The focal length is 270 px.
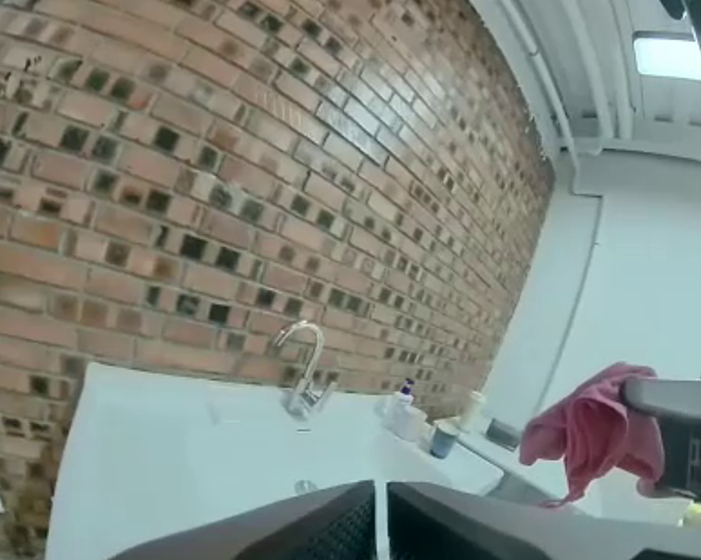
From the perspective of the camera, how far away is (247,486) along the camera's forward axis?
1.327 feet

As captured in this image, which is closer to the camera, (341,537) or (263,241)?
(341,537)

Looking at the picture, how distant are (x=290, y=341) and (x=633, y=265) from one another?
6.267ft

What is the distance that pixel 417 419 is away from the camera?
2.549ft

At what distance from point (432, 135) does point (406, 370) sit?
0.892m

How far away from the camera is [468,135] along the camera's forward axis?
1.015 metres

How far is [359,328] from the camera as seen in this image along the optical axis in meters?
0.868

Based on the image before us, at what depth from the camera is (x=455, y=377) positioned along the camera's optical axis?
1305 millimetres

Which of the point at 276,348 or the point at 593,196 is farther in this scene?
the point at 593,196

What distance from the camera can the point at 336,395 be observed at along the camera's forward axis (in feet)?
2.738

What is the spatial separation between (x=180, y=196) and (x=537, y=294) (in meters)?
1.853

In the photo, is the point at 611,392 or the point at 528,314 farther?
the point at 528,314

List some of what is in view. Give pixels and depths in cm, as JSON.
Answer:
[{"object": "faucet", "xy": [303, 368], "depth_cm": 76.9}, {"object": "pink cloth", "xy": [595, 426], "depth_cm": 14.0}]

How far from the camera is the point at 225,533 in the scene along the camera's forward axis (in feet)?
0.170

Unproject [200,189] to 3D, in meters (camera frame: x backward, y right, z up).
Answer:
(-0.555, -0.314, 0.198)

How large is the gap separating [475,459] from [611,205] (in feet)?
6.057

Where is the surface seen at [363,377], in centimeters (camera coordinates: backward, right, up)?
(-91.5, 4.0, -34.2)

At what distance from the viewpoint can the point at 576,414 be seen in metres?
0.155
